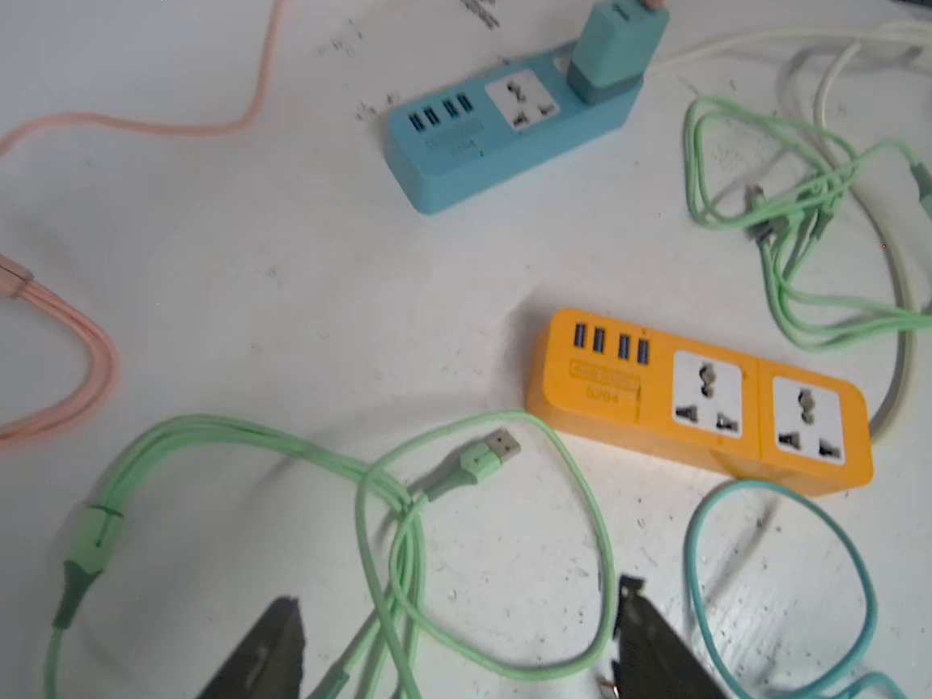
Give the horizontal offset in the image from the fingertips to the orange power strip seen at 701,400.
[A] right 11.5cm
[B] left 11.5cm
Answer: A
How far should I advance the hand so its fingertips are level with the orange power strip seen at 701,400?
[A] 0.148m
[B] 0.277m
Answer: A
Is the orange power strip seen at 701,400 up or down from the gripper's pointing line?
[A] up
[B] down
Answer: B
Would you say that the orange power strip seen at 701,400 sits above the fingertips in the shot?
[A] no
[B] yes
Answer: B
